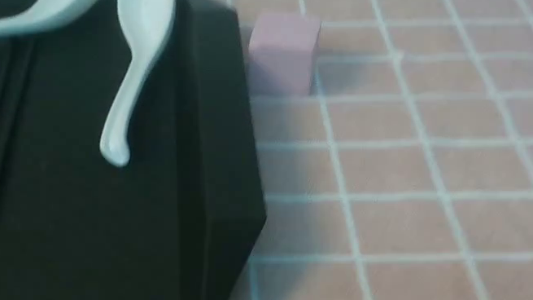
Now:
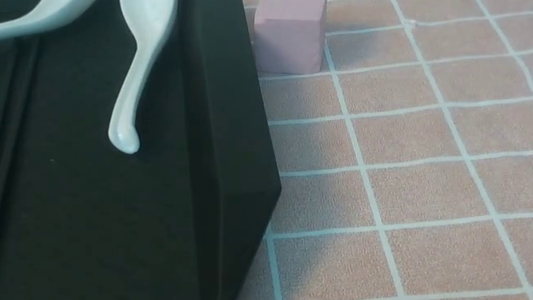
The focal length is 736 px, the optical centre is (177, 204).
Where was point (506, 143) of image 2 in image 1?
[482, 183]
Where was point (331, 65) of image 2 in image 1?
[320, 91]
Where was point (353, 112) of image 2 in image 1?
[338, 140]
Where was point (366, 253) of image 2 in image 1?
[343, 281]
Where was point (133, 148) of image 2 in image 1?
[122, 161]
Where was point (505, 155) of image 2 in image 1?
[481, 195]
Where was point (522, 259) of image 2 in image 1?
[489, 299]
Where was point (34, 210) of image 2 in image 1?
[23, 215]
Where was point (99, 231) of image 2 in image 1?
[87, 241]
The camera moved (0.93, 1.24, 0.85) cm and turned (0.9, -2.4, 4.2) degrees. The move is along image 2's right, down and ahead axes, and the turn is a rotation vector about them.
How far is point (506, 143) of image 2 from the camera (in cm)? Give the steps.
Match in image 1: (482, 183)
Lens distortion: small
Corrected for the turn = (482, 183) rotated by (-0.9, 2.4, -4.2) degrees = (517, 170)
Shift in y = 170 − 143 = 27 px
Pixels from centre = 170 − 204 = -34 px
Depth = (focal length × move down − pixels from centre × move ahead) / shift = (736 × 1.24 − (-34) × 0.85) / 27 = (912.64 − (-28.9)) / 27 = 941.54 / 27 = 34.9 cm
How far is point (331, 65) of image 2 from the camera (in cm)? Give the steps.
Match in image 1: (320, 91)
Lens distortion: small
Corrected for the turn = (320, 91) rotated by (-0.9, 2.4, -4.2) degrees = (344, 90)
Shift in y = 90 − 65 = 25 px
Pixels from centre = 90 − 204 = -114 px
Depth = (focal length × move down − pixels from centre × move ahead) / shift = (736 × 1.24 − (-114) × 0.85) / 25 = (912.64 − (-96.9)) / 25 = 1009.54 / 25 = 40.4 cm
